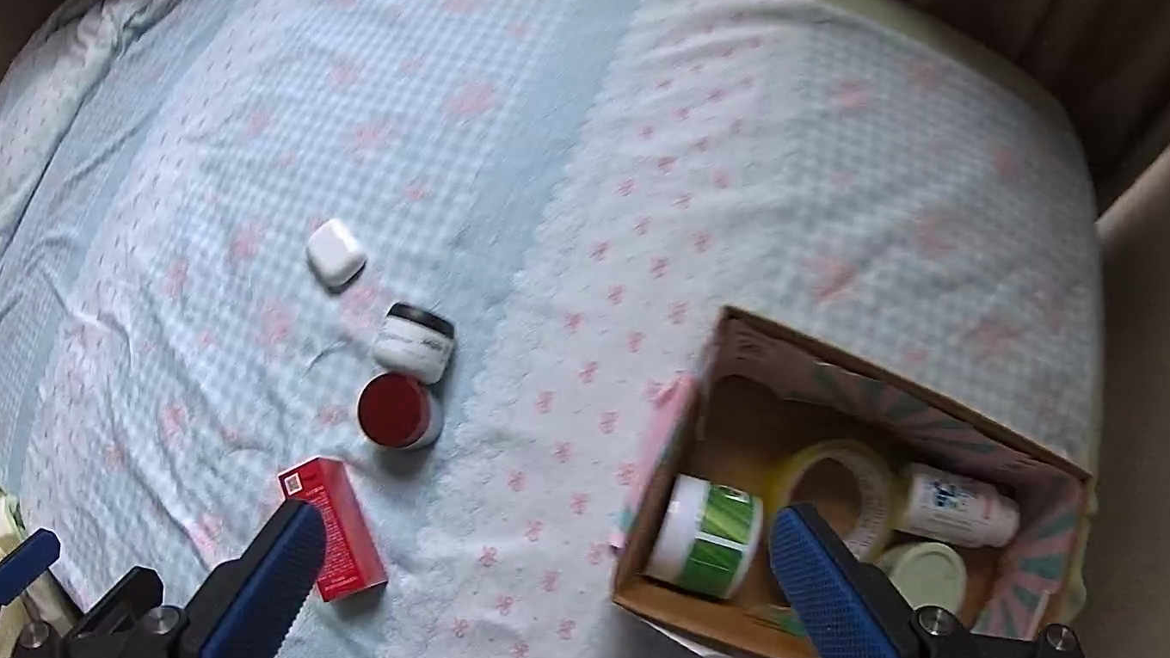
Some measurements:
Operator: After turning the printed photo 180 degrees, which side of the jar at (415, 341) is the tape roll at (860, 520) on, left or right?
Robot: Left.
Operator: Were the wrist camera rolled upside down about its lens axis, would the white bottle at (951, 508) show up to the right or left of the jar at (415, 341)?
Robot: Left.
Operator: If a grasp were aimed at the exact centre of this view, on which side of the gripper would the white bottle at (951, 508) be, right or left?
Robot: Right.
